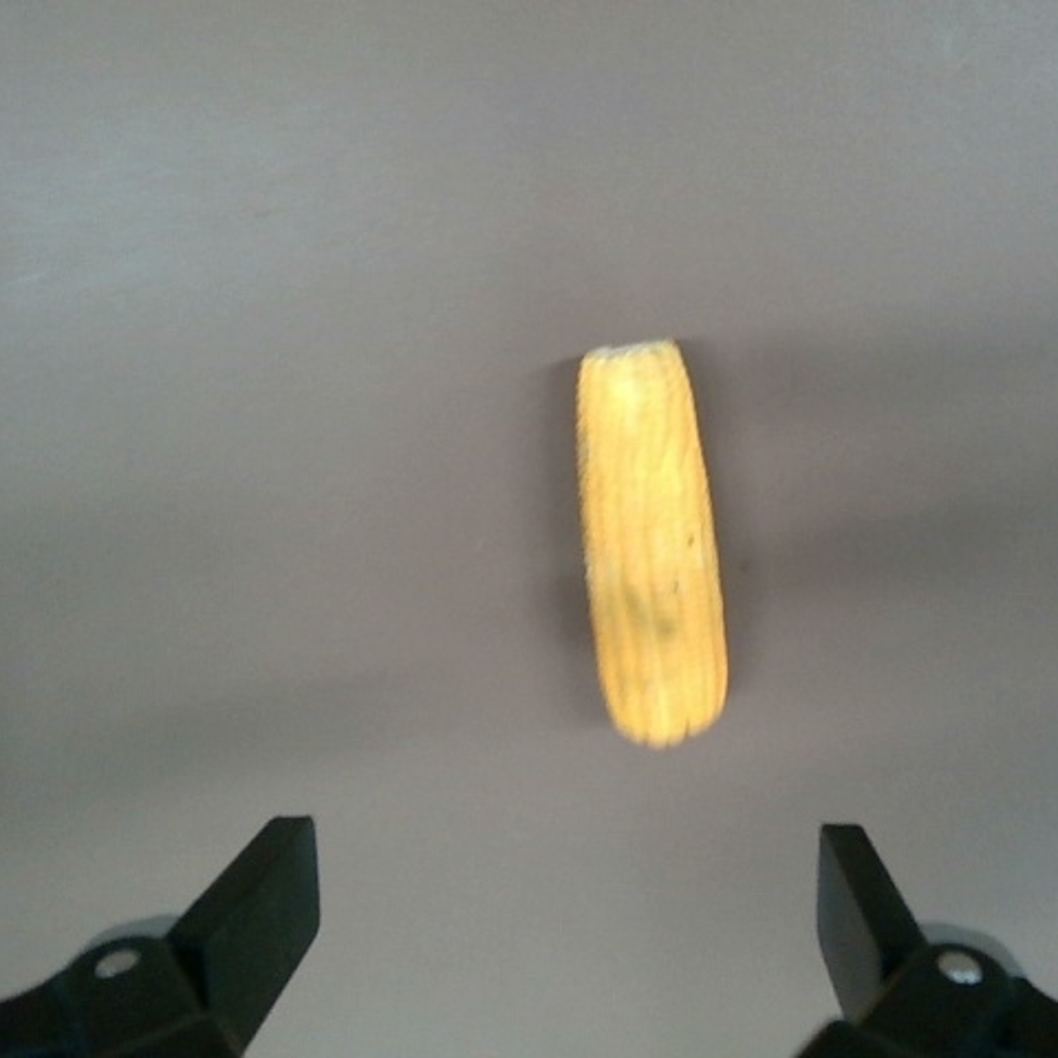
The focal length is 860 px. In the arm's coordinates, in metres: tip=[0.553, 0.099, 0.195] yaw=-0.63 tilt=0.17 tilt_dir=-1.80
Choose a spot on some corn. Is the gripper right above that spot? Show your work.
Corn: pixel (649, 523)
Where the gripper would land: (567, 547)
Offset right in the picture ≈ 0.030 m
Offset up in the picture ≈ 0.022 m
Picture right, in the arm's axes = (cos(yaw), sin(yaw)) = (cos(-0.63), sin(-0.63)) = (0.808, -0.589)
Picture up, in the arm's axes = (-sin(yaw), cos(yaw)) = (0.589, 0.808)
Move = offset right × picture right + offset up × picture up = 0.030 × (0.808, -0.589) + 0.022 × (0.589, 0.808) = (0.037, 0.000) m
Goal = tip + move = (0.553, 0.099) + (0.037, 0.000) = (0.590, 0.099) m
Length of the move = √(0.037² + 0.000²) = 0.037 m
Lined up (within 0.02 m)? 0.037 ≥ 0.02, so no
